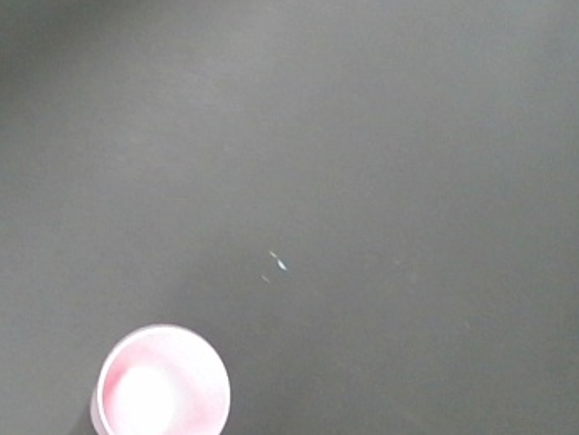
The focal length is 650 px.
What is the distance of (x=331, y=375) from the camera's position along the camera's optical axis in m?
0.50

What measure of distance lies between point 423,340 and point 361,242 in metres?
0.10

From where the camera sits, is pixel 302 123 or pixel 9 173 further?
pixel 302 123

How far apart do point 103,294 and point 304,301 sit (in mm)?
157

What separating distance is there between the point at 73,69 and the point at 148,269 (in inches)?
6.53

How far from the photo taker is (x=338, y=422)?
19.22 inches

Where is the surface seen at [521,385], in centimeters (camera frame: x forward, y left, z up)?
(58.2, -20.6, -15.0)

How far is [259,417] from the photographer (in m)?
0.46

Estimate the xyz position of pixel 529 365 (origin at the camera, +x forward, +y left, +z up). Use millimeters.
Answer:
(594, -217, -134)

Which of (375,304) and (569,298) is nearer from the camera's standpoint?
(375,304)

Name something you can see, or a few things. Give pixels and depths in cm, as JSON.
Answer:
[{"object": "cup", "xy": [160, 397], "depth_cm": 40.1}]

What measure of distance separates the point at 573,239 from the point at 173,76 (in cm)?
43.7

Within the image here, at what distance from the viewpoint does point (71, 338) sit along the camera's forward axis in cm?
42.3

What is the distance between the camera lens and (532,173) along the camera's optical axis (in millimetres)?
690

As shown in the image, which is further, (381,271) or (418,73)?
(418,73)

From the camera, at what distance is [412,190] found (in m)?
0.60

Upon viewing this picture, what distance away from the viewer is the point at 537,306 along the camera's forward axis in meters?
0.62

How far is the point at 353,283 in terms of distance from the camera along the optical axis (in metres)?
0.54
